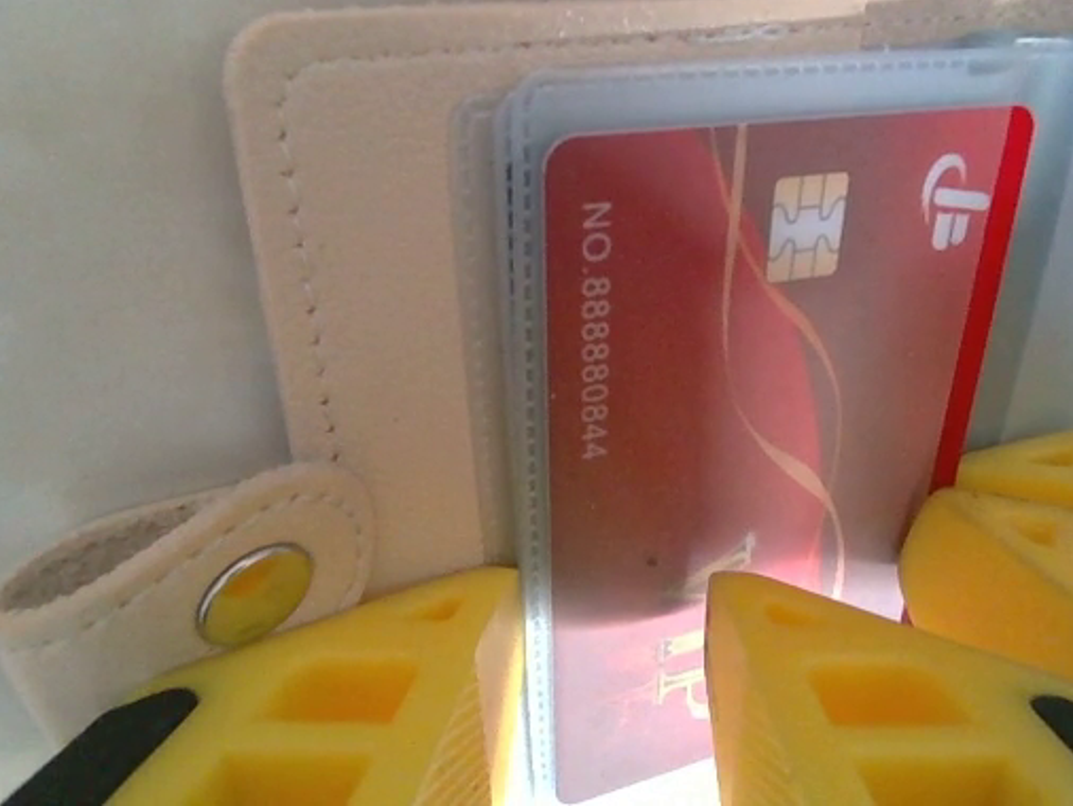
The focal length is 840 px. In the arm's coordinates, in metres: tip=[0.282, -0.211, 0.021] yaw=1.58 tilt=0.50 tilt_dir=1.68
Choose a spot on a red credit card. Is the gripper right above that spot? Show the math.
Red credit card: pixel (747, 340)
Where the gripper would land: (612, 608)
Gap right in the picture ≈ 0.015 m
Gap up in the picture ≈ 0.031 m
Picture right, in the arm's axes = (cos(yaw), sin(yaw)) = (cos(1.58), sin(1.58)) = (-0.009, 1.000)
Picture up, in the arm's axes = (-sin(yaw), cos(yaw)) = (-1.000, -0.009)
Move = gap right × picture right + gap up × picture up = 0.015 × (-0.009, 1.000) + 0.031 × (-1.000, -0.009) = (-0.031, 0.015) m
Goal = tip + move = (0.282, -0.211) + (-0.031, 0.015) = (0.251, -0.196) m
Distance to move = √((-0.031)² + 0.015²) = 0.034 m
Lined up (within 0.02 m)? 0.034 ≥ 0.02, so no
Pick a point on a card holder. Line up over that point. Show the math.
Card holder: pixel (376, 255)
Where the gripper would land: (612, 608)
Gap right in the picture ≈ -0.020 m
Gap up in the picture ≈ 0.043 m
Picture right, in the arm's axes = (cos(yaw), sin(yaw)) = (cos(1.58), sin(1.58)) = (-0.009, 1.000)
Picture up, in the arm's axes = (-sin(yaw), cos(yaw)) = (-1.000, -0.009)
Move = gap right × picture right + gap up × picture up = -0.020 × (-0.009, 1.000) + 0.043 × (-1.000, -0.009) = (-0.043, -0.020) m
Goal = tip + move = (0.282, -0.211) + (-0.043, -0.020) = (0.239, -0.231) m
Distance to move = √((-0.043)² + (-0.020)²) = 0.047 m
Lined up to begin with (within 0.02 m)? 0.047 ≥ 0.02, so no
